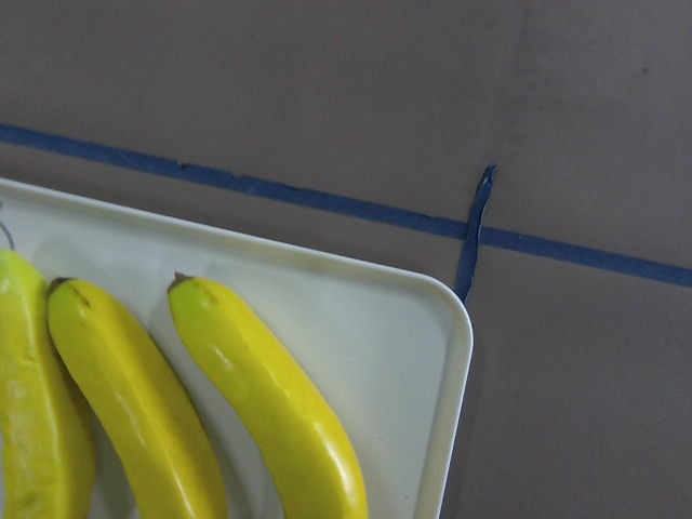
Distance from the spot at pixel (142, 68) to the spot at pixel (599, 104), in m? Return JSON.
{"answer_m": 0.258}
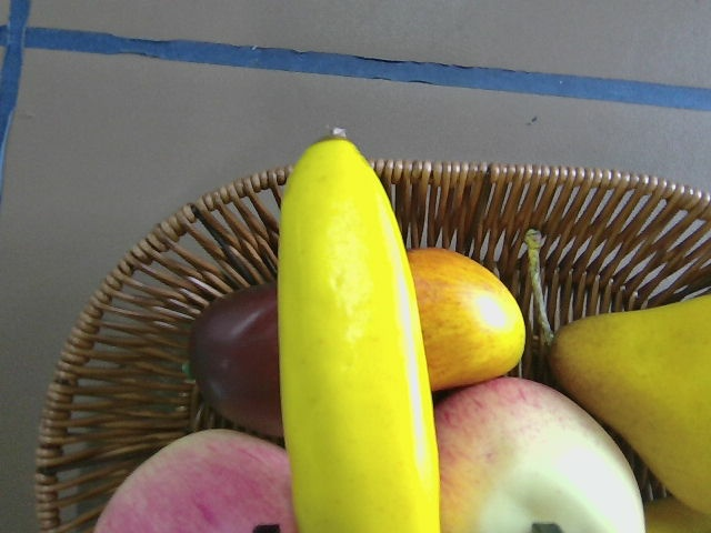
Distance from the spot at pixel (201, 72) to the spot at pixel (121, 244), in m? Return JSON.
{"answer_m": 0.087}
